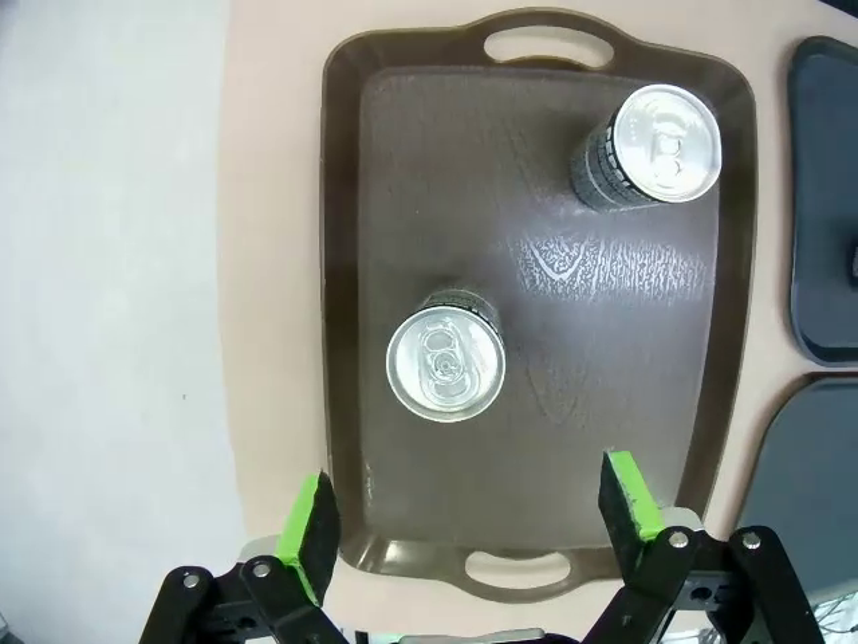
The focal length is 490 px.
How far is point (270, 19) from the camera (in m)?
0.29
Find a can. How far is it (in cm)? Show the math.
Location: (445, 352)
Edge pixels: (386, 355), (504, 355)
Size in pixels = 504 − 386 = 118 px
Real size ≈ 5.1 cm
Distance = focal length × real size ÷ size in pixels = 490 × 5.1 ÷ 118 = 21.2 cm
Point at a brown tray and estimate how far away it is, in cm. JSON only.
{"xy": [448, 144], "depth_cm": 29.9}
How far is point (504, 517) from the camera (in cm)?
35.3
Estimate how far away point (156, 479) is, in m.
0.40
